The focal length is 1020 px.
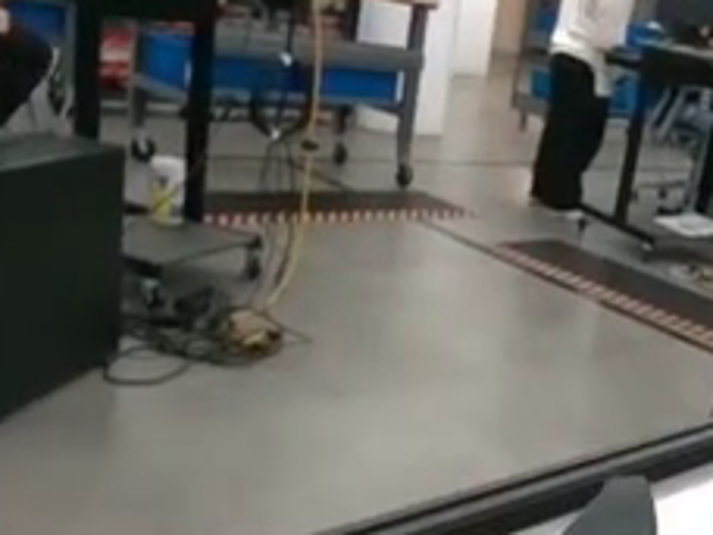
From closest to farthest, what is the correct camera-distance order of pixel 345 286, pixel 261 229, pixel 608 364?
1. pixel 608 364
2. pixel 345 286
3. pixel 261 229

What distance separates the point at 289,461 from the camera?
2.440 metres

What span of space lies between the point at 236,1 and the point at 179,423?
5.639ft

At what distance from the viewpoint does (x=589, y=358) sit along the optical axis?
3.303m

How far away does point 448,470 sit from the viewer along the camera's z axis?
2451 millimetres

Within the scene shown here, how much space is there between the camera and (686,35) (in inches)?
180.99

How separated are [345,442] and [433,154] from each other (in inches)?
147.83

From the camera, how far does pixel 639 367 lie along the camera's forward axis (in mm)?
3243

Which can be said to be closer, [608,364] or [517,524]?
[517,524]

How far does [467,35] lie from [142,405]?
411.3cm

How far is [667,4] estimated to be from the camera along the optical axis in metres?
4.449

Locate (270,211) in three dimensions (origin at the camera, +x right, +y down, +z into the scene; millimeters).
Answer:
(-321, -224, 4370)

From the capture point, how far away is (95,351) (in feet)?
9.425

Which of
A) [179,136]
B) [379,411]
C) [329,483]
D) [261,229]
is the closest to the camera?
[329,483]

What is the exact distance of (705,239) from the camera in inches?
183.30

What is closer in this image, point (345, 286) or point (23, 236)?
point (23, 236)

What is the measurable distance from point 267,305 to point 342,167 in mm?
2114

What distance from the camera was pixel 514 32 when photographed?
6.404m

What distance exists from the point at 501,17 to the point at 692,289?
2.762 meters

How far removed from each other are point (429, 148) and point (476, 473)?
12.774ft

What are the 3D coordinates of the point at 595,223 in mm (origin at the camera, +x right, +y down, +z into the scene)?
(1239, -235, 5190)

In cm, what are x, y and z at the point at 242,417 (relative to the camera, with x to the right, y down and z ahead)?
(-26.9, 37.7, 265.1)

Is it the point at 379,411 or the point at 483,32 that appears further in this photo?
the point at 483,32
